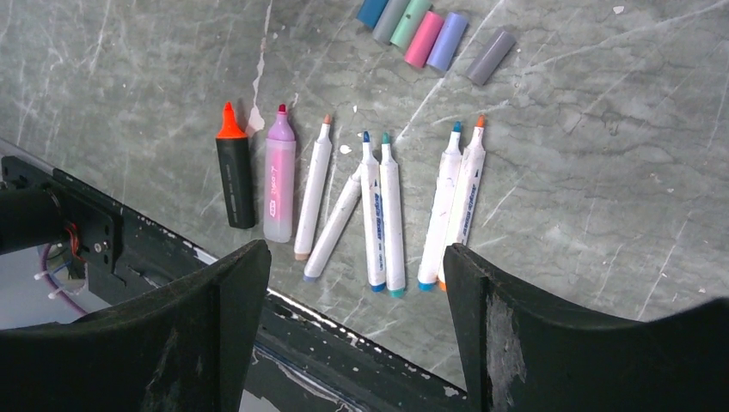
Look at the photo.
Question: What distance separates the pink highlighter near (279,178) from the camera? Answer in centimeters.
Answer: About 27.3 centimeters from the camera.

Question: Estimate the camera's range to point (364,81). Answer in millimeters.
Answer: Around 246 millimeters.

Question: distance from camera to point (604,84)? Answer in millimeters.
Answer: About 193 millimeters from the camera.

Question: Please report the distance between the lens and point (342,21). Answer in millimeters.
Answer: Point (342,21) sits about 243 millimeters away.

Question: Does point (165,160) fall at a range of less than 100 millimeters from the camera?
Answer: No

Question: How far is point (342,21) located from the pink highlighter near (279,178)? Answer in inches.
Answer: Looks like 4.6 inches.

